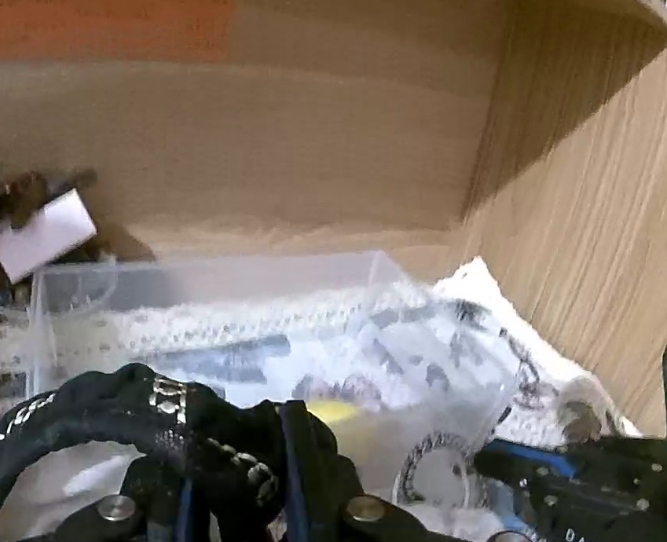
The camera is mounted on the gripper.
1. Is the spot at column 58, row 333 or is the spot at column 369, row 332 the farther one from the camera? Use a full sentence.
Between the spot at column 58, row 333 and the spot at column 369, row 332, the more distant from the lens is the spot at column 369, row 332.
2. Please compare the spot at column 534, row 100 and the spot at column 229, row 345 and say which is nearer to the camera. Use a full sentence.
Weighing the spot at column 534, row 100 against the spot at column 229, row 345 for camera distance, the nearer is the spot at column 229, row 345.
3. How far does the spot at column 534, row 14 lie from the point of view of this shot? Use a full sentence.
The spot at column 534, row 14 sits 0.452 m from the camera.
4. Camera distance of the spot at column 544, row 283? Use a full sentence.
The distance between the lens and the spot at column 544, row 283 is 0.490 m.
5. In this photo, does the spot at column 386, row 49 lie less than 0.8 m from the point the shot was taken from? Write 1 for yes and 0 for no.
1
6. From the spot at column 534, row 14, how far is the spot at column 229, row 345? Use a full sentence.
The distance of the spot at column 534, row 14 from the spot at column 229, row 345 is about 0.471 m.
